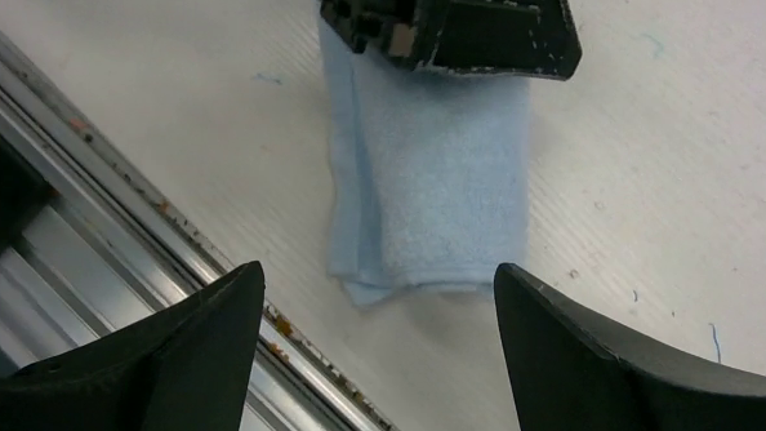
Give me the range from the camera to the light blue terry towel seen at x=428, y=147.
Looks like 20.1 centimeters.
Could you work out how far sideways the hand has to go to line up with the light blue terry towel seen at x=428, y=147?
1.9 centimeters right, roughly.
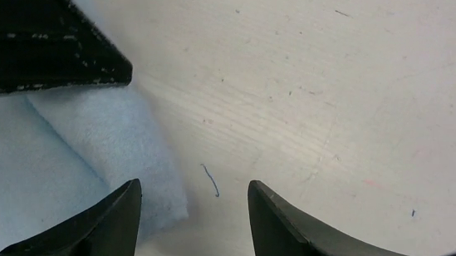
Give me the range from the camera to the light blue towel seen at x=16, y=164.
Looks like 21.3 centimeters.
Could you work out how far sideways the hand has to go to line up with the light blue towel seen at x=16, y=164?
11.7 centimeters left, roughly.
